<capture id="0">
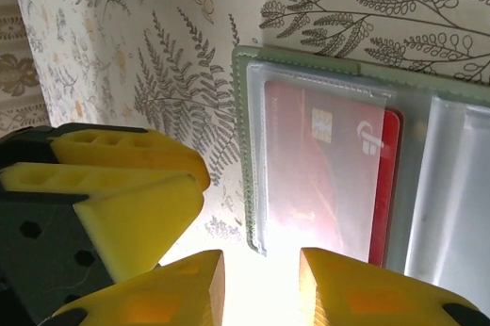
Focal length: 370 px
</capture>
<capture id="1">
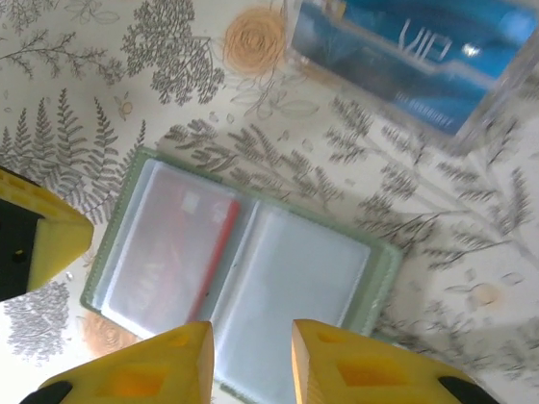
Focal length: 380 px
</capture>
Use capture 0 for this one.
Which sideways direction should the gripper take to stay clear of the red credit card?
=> left
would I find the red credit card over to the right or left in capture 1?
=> left
